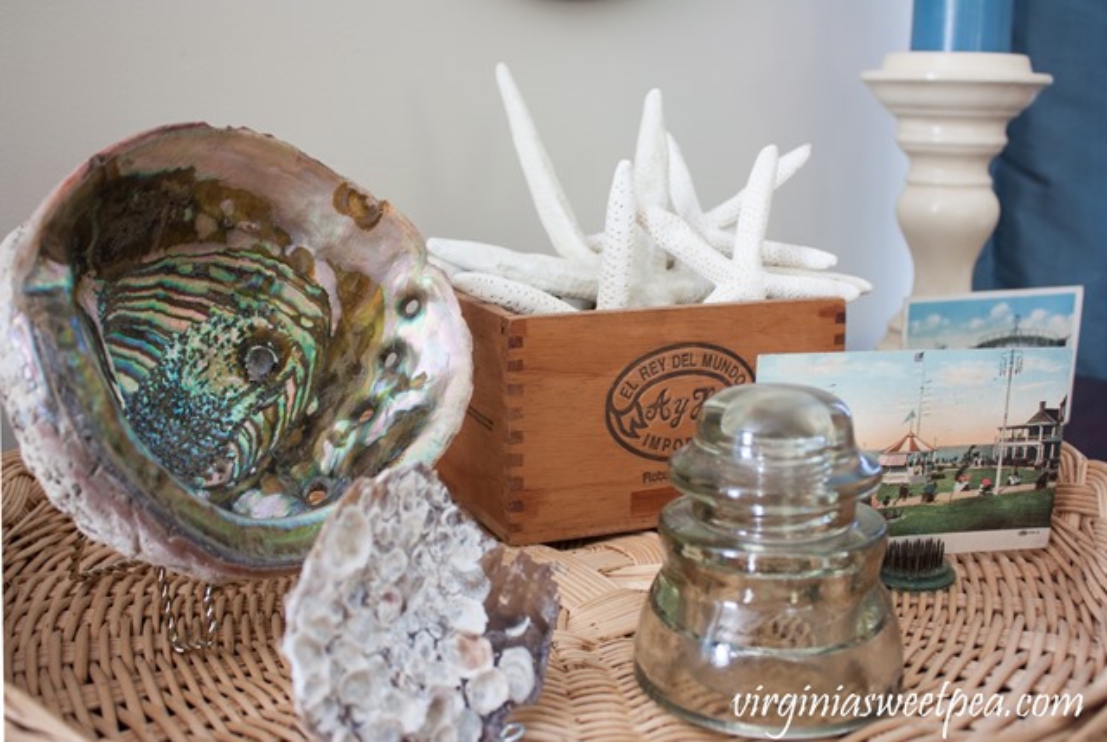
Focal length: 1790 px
The range from the camera to pixel (402, 263) is 701 mm.
Along the camera's viewing axis, the starfish arm @ (540, 173) is 843 mm out.
From where the picture was taken, the pale green shell interior @ (239, 336) is about 696 mm away.
As far as I can tell, the white candlestick holder @ (948, 156) is 942 mm from the camera.
From where the picture was taken, the postcard with pier scene @ (952, 434) is about 730 mm away.
Pixel (431, 433) appears at a camera distance of 673 mm.
Measured point to point, the postcard with pier scene @ (952, 434) and the starfish arm @ (540, 173) are 236 mm apart.
